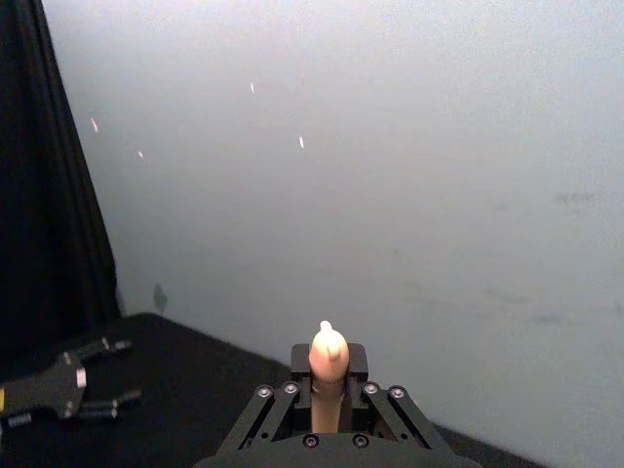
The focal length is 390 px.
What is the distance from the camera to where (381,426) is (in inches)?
4.73

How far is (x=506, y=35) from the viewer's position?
0.337 meters

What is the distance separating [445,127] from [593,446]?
344 mm

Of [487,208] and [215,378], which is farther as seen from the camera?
[215,378]

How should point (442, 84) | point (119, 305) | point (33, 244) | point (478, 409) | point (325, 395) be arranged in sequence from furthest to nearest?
point (119, 305)
point (33, 244)
point (478, 409)
point (442, 84)
point (325, 395)

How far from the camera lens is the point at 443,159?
398mm

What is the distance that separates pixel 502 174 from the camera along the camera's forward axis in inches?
14.38

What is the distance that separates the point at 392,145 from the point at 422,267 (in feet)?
0.471

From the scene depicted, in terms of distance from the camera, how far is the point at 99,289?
98.5cm

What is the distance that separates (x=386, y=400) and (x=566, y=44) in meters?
0.335

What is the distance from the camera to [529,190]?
0.354m

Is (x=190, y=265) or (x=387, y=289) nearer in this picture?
(x=387, y=289)

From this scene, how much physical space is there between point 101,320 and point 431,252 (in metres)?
0.907

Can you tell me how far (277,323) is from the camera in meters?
0.635

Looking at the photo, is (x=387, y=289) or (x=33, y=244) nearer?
(x=387, y=289)

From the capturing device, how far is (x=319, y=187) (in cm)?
51.1

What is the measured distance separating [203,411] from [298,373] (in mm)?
470

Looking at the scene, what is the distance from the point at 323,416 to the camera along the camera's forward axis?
15.3 cm

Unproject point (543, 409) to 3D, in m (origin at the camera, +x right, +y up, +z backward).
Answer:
(0.241, -0.181, -0.393)

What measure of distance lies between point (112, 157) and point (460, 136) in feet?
2.532

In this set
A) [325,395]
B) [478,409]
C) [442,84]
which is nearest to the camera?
[325,395]

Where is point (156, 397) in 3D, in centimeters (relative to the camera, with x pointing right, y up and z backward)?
(-23.7, -25.2, -58.9)

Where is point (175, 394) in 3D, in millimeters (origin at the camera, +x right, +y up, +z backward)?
(-209, -248, -591)
